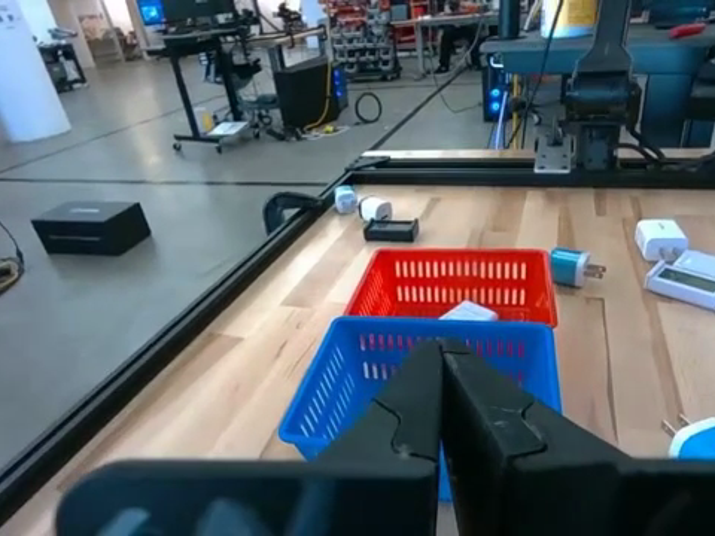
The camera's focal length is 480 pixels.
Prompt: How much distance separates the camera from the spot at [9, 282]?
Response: I'd estimate 246.8 cm.

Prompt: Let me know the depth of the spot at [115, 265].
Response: 246.1 cm, roughly.

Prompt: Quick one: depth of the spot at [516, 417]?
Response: I'd say 6.6 cm.

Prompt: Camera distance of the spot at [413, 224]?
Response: The depth is 58.5 cm.

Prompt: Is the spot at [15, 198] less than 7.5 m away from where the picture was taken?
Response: Yes.

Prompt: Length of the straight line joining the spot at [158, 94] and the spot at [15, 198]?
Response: approx 215.4 cm

